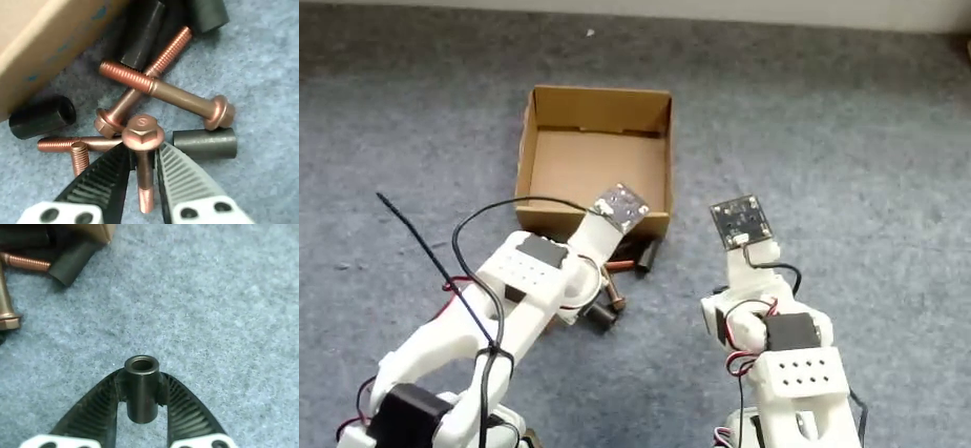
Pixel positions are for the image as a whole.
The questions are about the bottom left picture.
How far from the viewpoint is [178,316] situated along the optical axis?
0.161 m

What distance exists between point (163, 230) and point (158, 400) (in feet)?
0.409

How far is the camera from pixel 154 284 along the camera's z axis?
0.160 meters

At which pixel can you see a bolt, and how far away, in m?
[26,262], 0.148 m

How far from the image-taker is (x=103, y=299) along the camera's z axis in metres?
0.158

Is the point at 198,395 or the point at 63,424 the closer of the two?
the point at 63,424

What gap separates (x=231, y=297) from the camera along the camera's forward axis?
16.5cm

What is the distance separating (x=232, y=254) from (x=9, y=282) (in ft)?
0.551

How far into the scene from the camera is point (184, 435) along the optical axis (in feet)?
0.263

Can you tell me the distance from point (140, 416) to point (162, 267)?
0.107m

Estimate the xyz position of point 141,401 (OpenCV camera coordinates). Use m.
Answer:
(-0.007, 0.035, 0.114)

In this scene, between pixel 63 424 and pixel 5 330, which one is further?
pixel 5 330

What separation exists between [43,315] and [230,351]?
0.143 metres

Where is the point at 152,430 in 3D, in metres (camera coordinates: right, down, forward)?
(-0.002, 0.071, 0.159)

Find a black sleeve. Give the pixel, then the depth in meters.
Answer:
(141, 404), 0.115 meters

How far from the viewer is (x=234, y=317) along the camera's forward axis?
0.540 ft

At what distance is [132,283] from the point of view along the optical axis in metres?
0.159

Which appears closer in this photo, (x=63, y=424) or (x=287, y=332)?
(x=63, y=424)

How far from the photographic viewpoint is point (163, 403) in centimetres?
10.8
